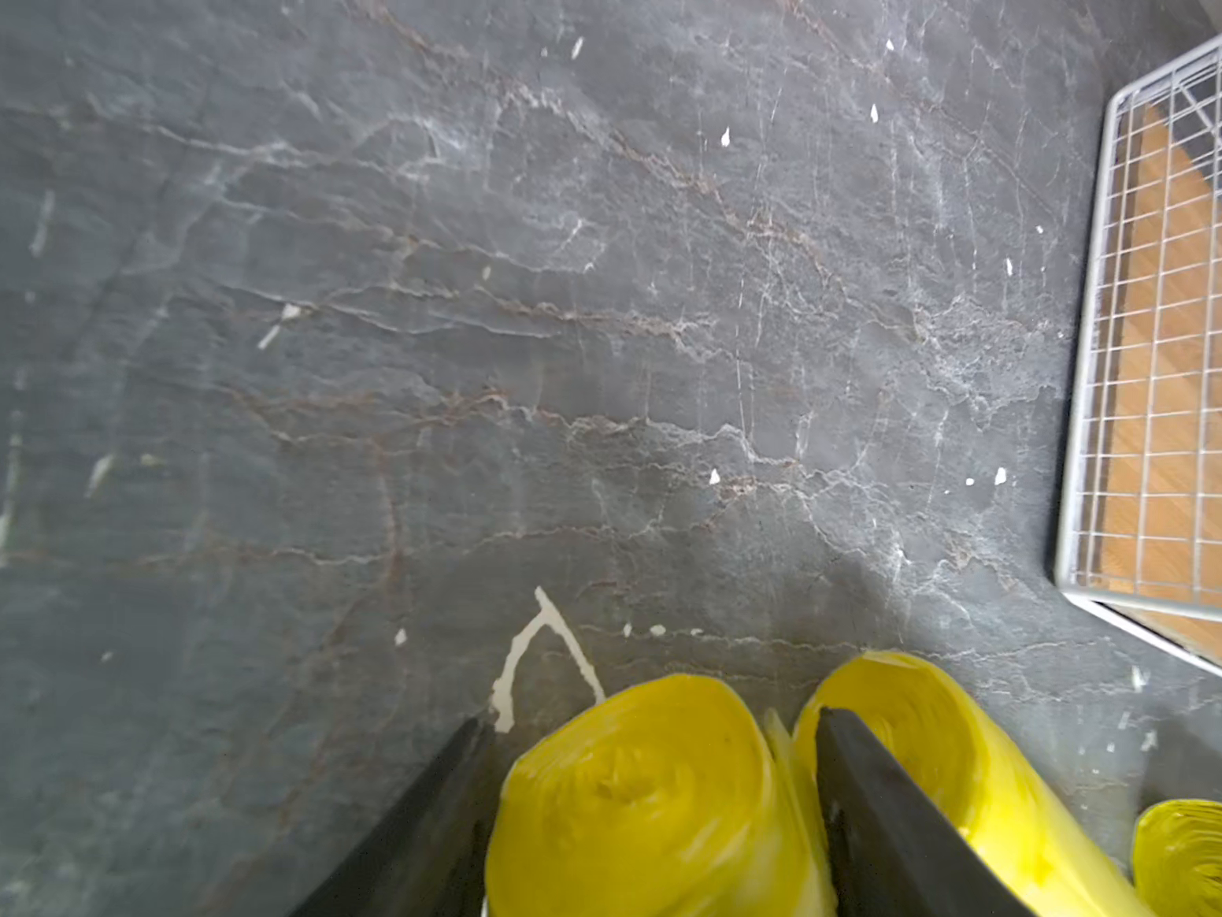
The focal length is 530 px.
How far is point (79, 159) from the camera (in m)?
0.077
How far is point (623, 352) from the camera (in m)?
0.115
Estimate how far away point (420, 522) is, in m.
0.095
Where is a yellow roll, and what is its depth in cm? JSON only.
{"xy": [653, 838], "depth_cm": 7.5}
